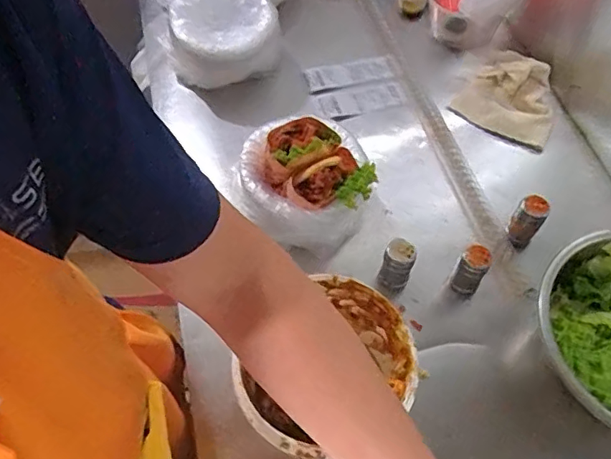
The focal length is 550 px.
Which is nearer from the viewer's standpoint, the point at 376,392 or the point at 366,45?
the point at 376,392

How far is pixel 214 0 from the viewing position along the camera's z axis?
3.105 ft

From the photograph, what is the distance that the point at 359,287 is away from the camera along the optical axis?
0.615 m

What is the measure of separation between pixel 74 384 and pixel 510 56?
916 mm

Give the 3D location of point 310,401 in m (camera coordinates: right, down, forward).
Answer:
(0.003, 0.122, 0.390)

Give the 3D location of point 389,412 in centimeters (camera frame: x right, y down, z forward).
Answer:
(5.8, 12.7, 38.2)

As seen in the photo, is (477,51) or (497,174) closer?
(497,174)

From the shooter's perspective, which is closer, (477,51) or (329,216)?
(329,216)

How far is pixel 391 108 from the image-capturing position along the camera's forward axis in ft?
3.173

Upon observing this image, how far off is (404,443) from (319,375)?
0.073 metres

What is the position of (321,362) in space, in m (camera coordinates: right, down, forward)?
(0.011, 0.093, 0.385)

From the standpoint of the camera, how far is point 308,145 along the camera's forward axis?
734 mm

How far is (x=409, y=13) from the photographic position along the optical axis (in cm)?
107.9

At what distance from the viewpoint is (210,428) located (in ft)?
2.230

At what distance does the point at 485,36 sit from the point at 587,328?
58.6cm

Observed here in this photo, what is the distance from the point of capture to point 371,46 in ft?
3.445

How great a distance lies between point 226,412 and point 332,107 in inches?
21.03

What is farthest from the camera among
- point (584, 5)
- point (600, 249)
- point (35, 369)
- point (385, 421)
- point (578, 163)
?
point (584, 5)

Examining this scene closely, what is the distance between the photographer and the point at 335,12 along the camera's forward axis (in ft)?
3.562

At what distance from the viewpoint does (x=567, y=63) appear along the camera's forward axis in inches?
40.75

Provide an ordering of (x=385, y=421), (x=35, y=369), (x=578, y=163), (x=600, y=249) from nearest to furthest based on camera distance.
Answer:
(x=35, y=369) → (x=385, y=421) → (x=600, y=249) → (x=578, y=163)

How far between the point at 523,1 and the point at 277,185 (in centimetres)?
65.9

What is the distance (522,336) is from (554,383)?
7.0 cm
